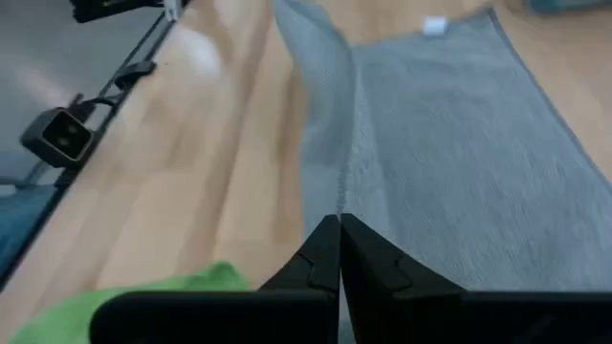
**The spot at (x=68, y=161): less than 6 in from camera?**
No.

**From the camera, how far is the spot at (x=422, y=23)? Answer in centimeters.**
Roughly 33.8 cm.

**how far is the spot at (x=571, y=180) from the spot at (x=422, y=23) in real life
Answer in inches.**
Roughly 9.0 in.

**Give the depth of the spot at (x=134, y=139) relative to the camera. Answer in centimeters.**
Roughly 33.9 cm.

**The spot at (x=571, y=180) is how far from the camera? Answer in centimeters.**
Roughly 19.1 cm.

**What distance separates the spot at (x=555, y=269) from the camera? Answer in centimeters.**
Roughly 16.4 cm.

